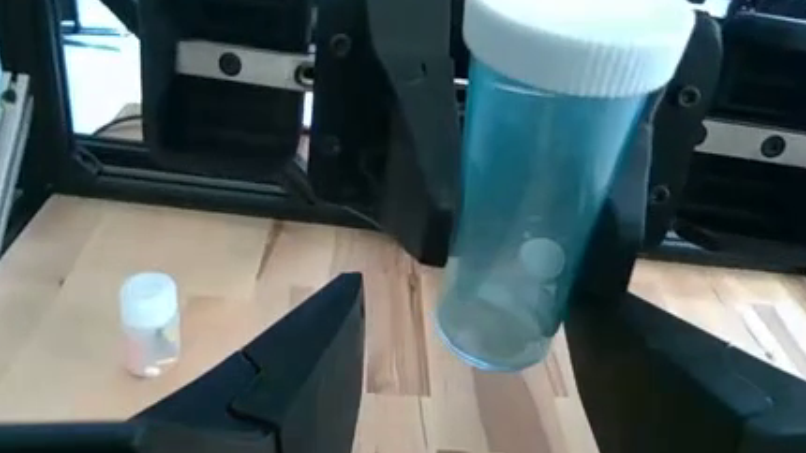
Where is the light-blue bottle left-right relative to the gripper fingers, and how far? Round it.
Right by 1 centimeter
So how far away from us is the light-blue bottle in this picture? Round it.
Approximately 7 centimeters
